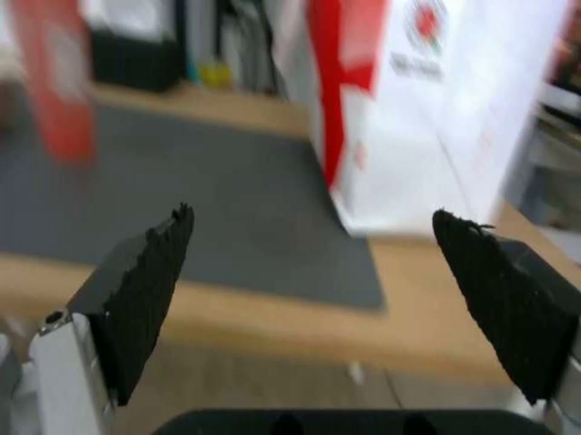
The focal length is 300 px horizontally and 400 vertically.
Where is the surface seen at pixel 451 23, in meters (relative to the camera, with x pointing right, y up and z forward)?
(0.167, 0.151, 0.302)

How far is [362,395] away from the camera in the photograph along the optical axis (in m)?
1.181

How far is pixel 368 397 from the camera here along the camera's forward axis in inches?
46.18

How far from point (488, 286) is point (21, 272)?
36.3 cm

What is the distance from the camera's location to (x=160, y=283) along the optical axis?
0.097 meters

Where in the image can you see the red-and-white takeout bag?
(435,109)

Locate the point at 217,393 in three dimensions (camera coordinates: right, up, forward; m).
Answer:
(-0.277, -0.500, 1.103)

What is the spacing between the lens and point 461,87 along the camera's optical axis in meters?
0.321

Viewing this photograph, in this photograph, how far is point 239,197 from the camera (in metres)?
0.424

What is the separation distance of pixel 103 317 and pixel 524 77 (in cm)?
41.6

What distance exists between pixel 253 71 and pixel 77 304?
9.139ft

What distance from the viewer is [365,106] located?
0.328m

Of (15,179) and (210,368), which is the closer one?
(15,179)

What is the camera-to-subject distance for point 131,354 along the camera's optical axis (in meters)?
0.081

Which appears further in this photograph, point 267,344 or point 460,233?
point 267,344

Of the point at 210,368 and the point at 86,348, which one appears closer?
the point at 86,348

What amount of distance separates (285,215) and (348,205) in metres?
0.089

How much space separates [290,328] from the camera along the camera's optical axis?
10.51 inches
